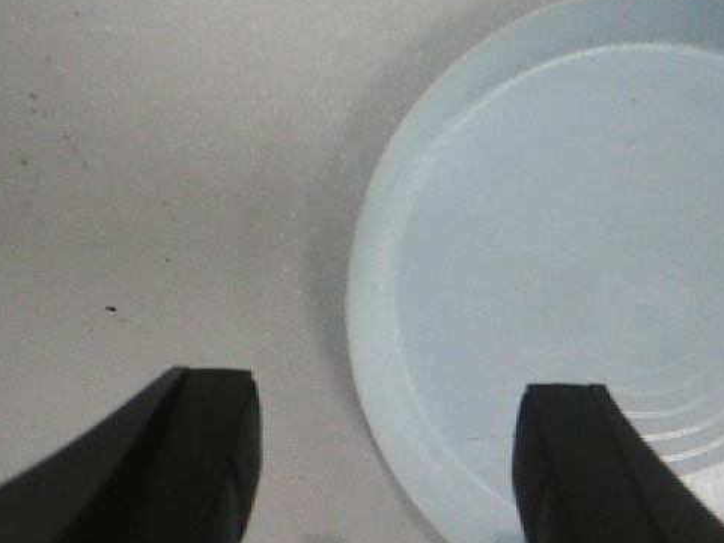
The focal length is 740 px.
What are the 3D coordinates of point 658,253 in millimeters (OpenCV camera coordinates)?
(93, -6, 228)

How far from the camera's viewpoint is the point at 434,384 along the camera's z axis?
0.23 metres

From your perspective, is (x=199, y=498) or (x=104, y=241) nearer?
(x=199, y=498)

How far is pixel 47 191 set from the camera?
234 millimetres

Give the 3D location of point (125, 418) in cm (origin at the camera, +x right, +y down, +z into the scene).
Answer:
(-3.0, 1.9, 9.6)

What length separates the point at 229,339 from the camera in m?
0.23

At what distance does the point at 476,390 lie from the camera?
23.0 cm

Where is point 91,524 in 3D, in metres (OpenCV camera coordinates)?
(-0.027, 0.025, 0.076)

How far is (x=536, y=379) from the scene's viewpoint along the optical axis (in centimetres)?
22.9

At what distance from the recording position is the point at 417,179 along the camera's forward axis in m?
0.23

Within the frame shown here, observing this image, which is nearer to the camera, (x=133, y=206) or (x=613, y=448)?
(x=613, y=448)

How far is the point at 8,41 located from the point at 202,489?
0.650 ft

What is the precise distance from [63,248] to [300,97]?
0.09m

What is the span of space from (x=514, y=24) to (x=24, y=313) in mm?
176

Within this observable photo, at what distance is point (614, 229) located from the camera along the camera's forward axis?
0.23 m

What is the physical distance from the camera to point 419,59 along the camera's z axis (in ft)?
0.75

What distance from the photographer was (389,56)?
0.23 meters

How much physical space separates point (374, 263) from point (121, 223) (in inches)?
3.14

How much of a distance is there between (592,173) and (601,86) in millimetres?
27

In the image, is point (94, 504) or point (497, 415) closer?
point (94, 504)

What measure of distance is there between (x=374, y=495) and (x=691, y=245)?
0.414ft
